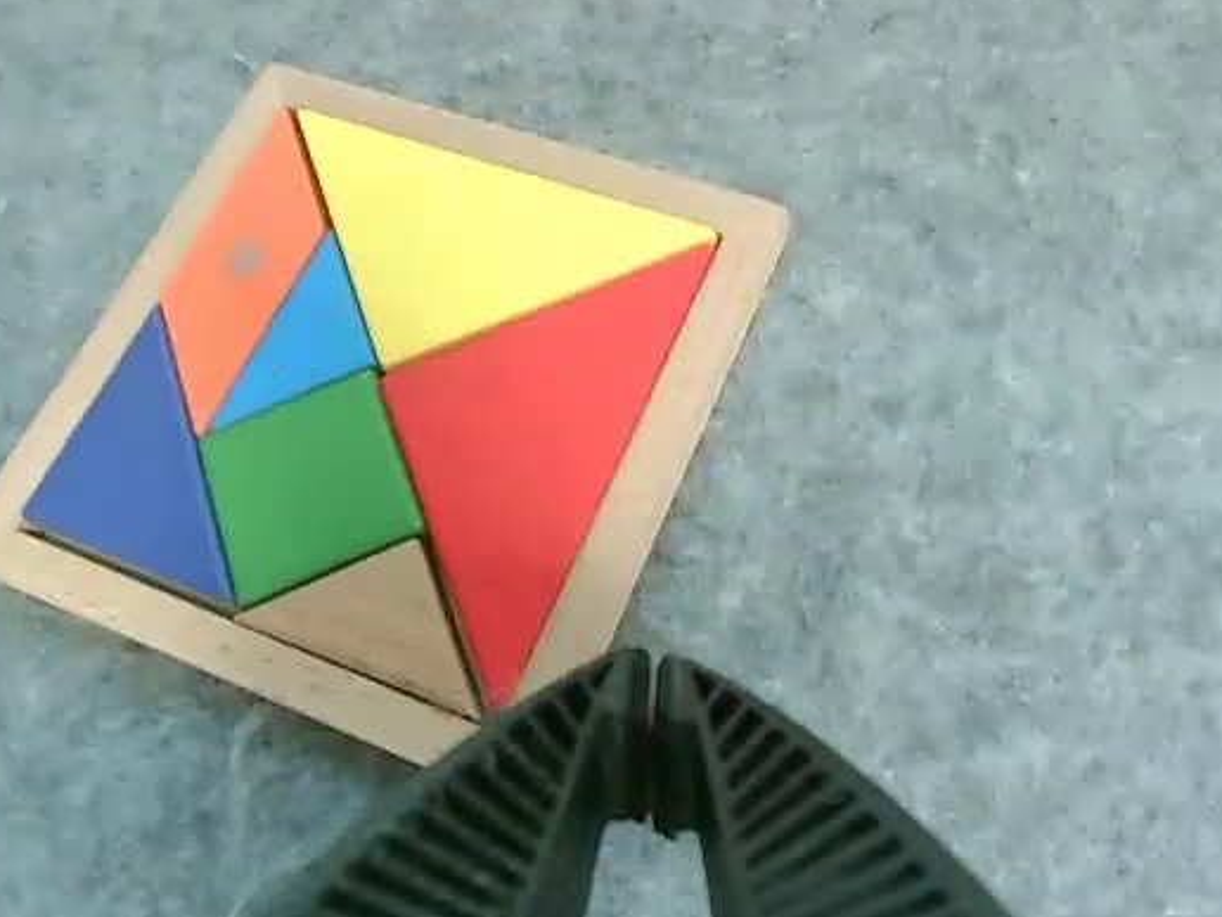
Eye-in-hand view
Input: Determine the physical width of the green square. In cm, please. Return JSON.
Output: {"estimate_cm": 3}
Input: distance the red triangle at (517, 418) and the yellow triangle at (460, 242)
In cm, please. Return JSON.
Output: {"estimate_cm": 4}
